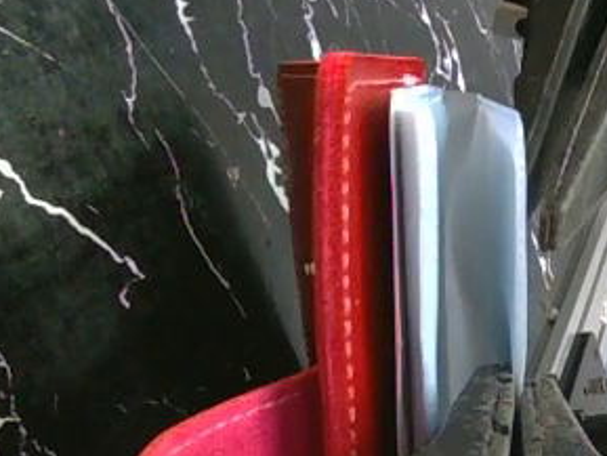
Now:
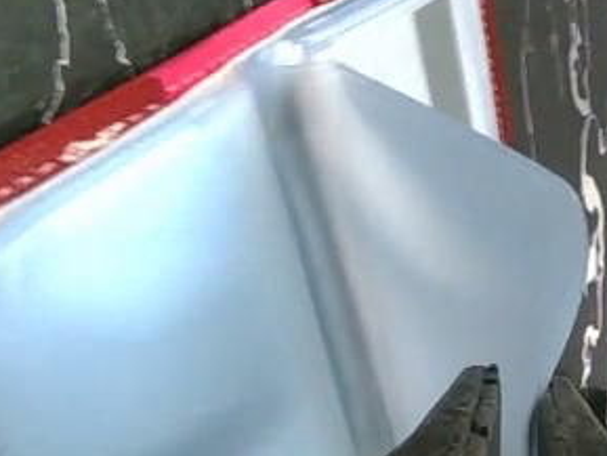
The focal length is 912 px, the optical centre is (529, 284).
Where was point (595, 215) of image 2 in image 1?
hidden
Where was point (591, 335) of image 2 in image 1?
hidden
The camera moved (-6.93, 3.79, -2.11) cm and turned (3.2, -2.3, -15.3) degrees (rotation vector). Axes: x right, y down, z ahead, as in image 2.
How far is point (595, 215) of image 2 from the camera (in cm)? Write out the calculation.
Same point in image 1: hidden, so can't triangulate
Depth by eye ≈ 33.0 cm
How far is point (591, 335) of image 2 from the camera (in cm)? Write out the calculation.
Same point in image 1: hidden, so can't triangulate
Depth by eye ≈ 34.1 cm
